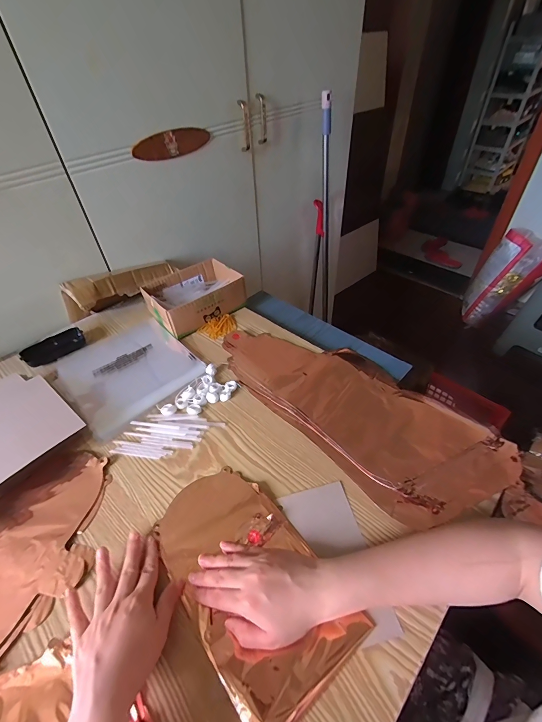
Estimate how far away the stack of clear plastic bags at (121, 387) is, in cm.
60.3
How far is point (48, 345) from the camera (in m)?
0.640
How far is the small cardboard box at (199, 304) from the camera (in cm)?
70.4
